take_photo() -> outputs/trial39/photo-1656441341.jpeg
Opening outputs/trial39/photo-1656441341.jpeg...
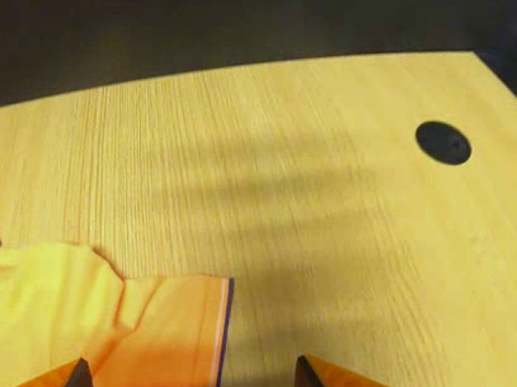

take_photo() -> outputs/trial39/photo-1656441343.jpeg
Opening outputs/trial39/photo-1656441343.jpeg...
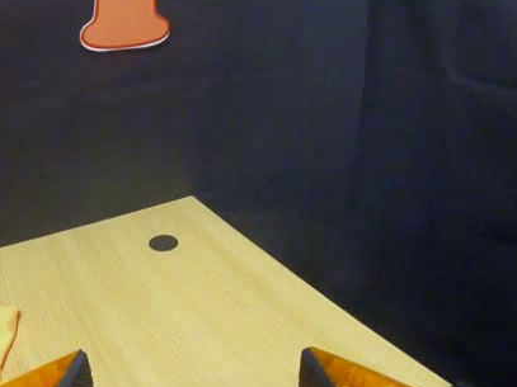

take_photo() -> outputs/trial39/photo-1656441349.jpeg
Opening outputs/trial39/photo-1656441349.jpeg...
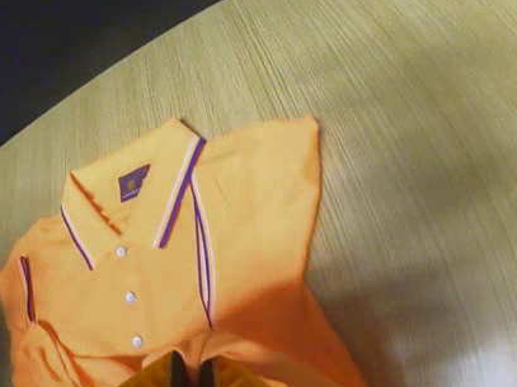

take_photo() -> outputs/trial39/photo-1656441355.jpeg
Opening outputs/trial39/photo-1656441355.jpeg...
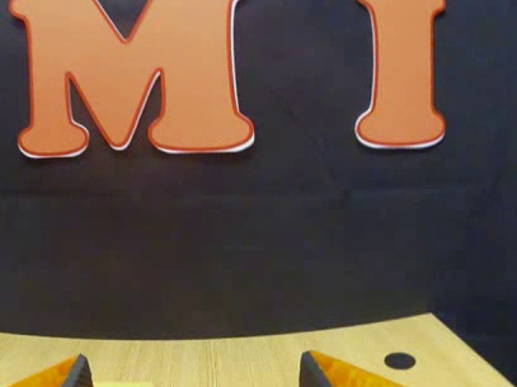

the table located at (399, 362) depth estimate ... 577 millimeters
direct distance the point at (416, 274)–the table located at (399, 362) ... 183 millimeters
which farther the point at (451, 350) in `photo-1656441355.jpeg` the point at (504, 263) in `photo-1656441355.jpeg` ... The point at (504, 263) in `photo-1656441355.jpeg`
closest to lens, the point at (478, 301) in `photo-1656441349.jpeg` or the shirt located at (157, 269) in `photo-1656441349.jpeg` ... The point at (478, 301) in `photo-1656441349.jpeg`
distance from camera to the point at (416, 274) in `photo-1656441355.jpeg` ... 685 millimeters
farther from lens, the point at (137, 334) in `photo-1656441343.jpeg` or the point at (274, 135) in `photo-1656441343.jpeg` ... The point at (274, 135) in `photo-1656441343.jpeg`
